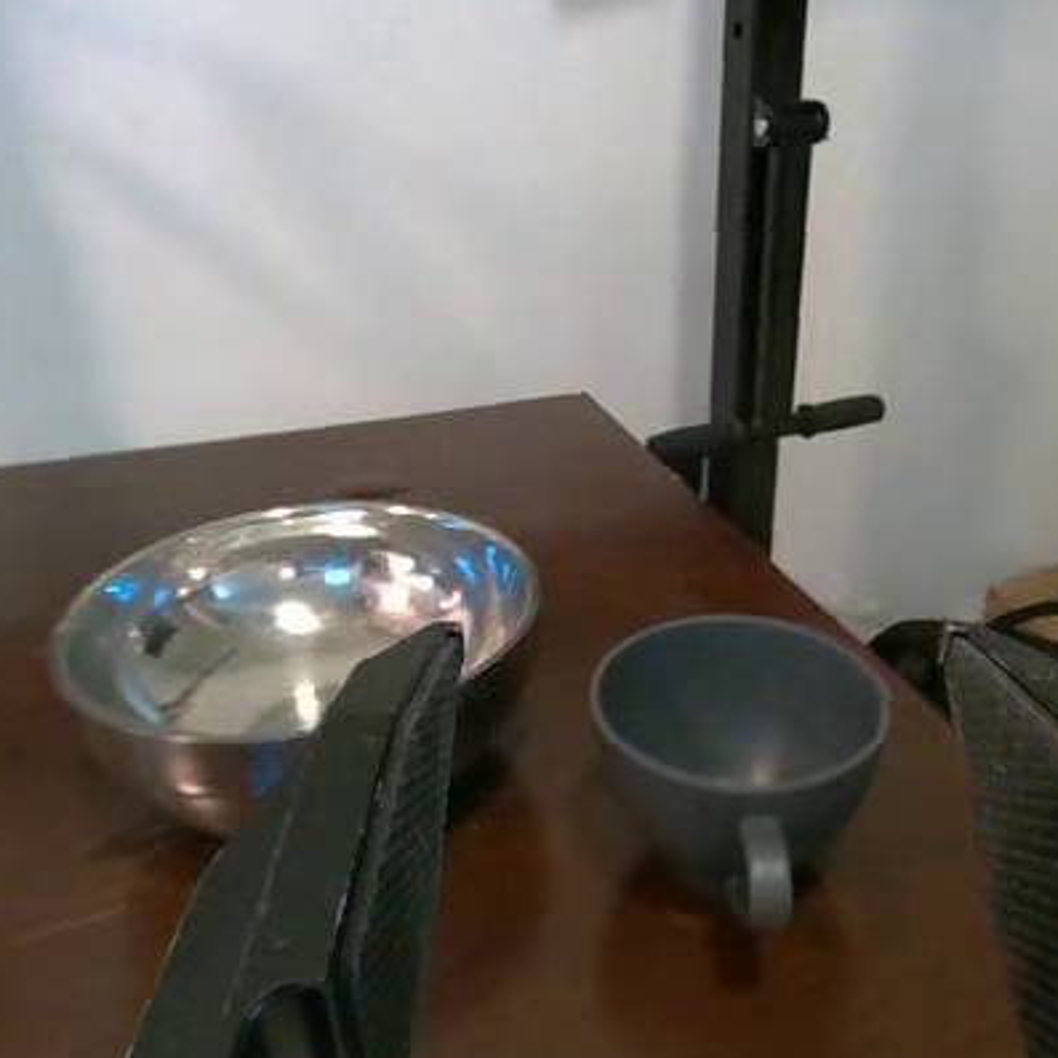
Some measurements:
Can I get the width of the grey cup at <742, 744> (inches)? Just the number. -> 3.5
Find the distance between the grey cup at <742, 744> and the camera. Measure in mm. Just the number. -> 367
